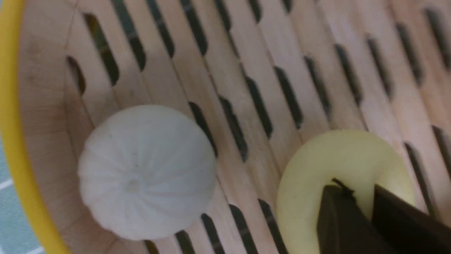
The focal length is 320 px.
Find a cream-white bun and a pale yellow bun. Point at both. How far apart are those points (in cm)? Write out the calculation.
Cream-white bun: pixel (146, 173), depth ≈ 11.0 cm
Pale yellow bun: pixel (310, 173), depth ≈ 11.2 cm
Difference in the image plane ≈ 5.7 cm
Depth difference = 11.2 - 11.0 = 0.2 cm
Distance = sqrt(difference in the image plane^2 + depth difference^2) = sqrt(5.7^2 + 0.2^2) = 5.7 cm
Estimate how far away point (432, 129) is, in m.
0.14
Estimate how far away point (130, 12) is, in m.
0.14
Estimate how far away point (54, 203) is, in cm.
11.5
